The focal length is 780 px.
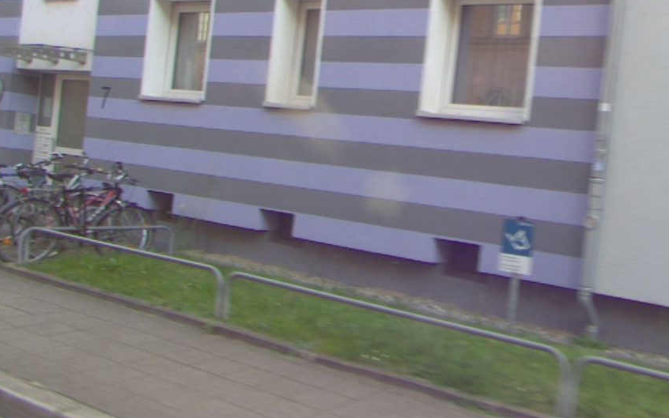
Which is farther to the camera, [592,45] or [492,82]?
[492,82]

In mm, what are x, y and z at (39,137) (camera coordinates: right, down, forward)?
(-4610, -1102, 13539)

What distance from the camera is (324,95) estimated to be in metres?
8.92

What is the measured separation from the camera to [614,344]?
6716 mm

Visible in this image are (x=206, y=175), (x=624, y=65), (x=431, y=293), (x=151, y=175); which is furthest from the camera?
(x=151, y=175)

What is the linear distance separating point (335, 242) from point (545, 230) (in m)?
2.57

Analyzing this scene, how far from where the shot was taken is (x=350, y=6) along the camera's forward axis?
8.67 metres

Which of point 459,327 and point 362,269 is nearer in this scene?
point 459,327

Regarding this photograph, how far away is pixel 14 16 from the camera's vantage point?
13281 millimetres

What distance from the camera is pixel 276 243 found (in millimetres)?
9748

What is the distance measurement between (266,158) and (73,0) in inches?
185

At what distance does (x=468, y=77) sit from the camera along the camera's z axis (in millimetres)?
8360

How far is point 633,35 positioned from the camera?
6.54 meters

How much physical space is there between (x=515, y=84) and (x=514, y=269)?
2163mm

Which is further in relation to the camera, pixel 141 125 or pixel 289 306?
pixel 141 125

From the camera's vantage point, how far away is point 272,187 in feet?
30.9

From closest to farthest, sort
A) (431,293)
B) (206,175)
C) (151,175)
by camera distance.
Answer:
1. (431,293)
2. (206,175)
3. (151,175)

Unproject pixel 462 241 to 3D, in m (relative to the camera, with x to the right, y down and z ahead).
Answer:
(1.27, 0.31, 7.64)

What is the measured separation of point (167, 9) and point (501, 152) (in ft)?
19.0

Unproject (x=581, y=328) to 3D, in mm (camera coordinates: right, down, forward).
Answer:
(2266, 1062, 6914)

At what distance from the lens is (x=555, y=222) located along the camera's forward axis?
23.0ft

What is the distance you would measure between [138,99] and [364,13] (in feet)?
12.7

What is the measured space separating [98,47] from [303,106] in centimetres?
376
